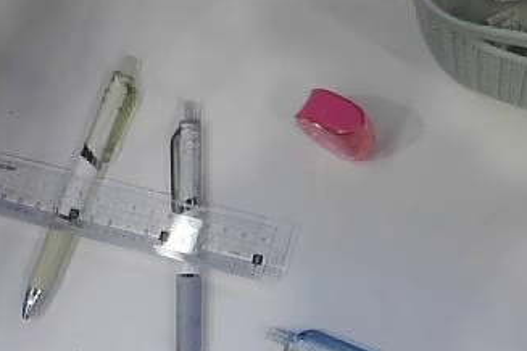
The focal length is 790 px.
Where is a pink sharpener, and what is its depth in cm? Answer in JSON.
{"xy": [337, 123], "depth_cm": 37.5}
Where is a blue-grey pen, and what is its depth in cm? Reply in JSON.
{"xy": [316, 348], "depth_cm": 37.8}
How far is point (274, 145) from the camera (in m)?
0.414
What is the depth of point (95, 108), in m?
0.431
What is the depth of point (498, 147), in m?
0.399
